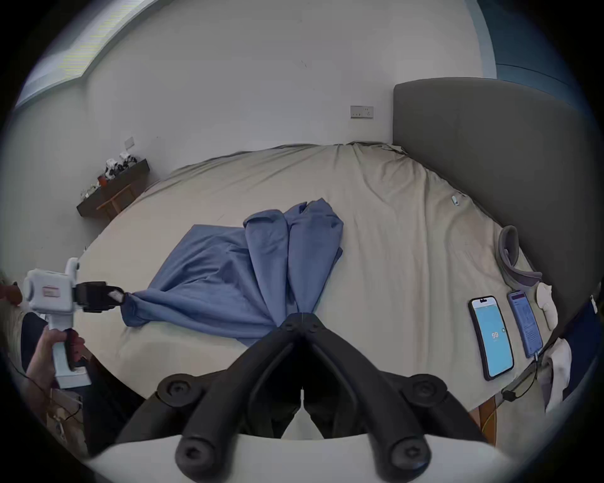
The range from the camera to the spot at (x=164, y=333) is 0.24 metres.
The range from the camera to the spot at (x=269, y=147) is 1.27 metres.
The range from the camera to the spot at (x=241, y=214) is 0.53 metres.
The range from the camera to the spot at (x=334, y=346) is 0.07 metres.
